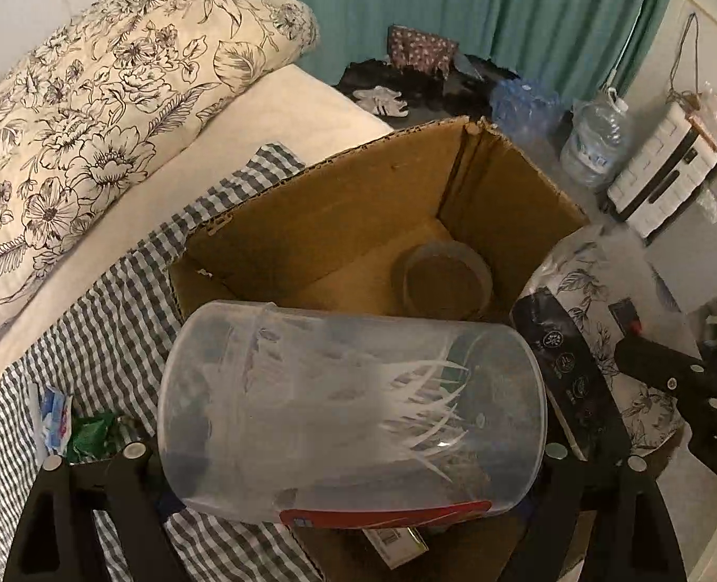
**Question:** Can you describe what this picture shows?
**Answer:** A gripper holds a clear plastic container with thin white items inside above an open box, beside a bed with floral and checked fabrics.

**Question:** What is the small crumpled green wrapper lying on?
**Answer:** It is lying on the checked cloth.

**Question:** Which is closest to the camera between point (513, 410) and the cardboard box at (356, 210)? Format: JSON
**Answer:** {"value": "point (513, 410)"}

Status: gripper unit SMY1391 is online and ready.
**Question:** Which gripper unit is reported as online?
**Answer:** The gripper unit reported as online is SMY1391.

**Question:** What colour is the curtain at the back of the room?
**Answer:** Teal green

